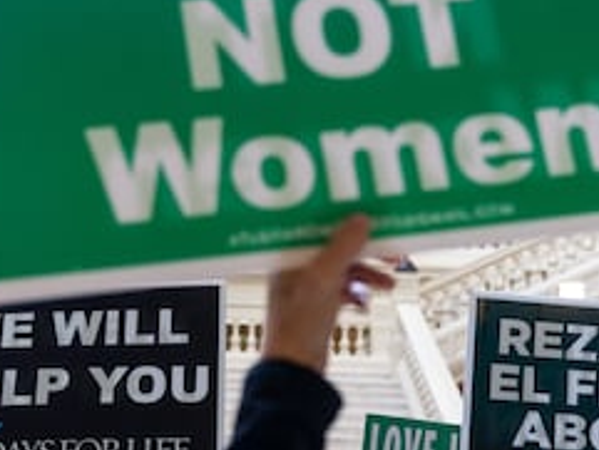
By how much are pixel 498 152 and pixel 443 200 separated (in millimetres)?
93

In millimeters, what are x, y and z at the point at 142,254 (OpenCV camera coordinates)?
(-167, 32, 1528)

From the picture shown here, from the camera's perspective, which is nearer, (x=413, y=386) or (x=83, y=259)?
(x=83, y=259)

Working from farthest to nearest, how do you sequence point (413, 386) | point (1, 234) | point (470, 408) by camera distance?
point (413, 386) → point (470, 408) → point (1, 234)

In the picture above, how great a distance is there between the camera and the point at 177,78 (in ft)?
5.20

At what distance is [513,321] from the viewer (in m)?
3.93

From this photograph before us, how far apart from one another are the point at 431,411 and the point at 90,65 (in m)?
12.0

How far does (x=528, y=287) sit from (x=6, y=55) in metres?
15.2

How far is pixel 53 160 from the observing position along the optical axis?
1.54 meters

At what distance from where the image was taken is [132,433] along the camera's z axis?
3.91m

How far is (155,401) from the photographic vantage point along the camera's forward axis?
13.1 ft

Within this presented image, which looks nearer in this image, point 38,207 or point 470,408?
point 38,207

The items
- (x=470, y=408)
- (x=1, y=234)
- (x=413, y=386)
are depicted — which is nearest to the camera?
(x=1, y=234)

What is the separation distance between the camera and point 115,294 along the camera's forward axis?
13.2 feet

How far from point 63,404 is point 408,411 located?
33.7 ft

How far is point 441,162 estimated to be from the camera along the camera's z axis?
63.0 inches

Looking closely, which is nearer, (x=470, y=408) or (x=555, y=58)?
(x=555, y=58)

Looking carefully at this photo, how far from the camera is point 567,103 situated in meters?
1.65

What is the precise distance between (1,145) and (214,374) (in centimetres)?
250

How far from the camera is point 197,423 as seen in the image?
3.91 meters

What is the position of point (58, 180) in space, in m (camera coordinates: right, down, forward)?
(-0.26, -0.05, 1.53)

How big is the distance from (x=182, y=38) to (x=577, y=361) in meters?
2.60

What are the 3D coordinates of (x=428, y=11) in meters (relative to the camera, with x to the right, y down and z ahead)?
(0.15, -0.24, 1.65)
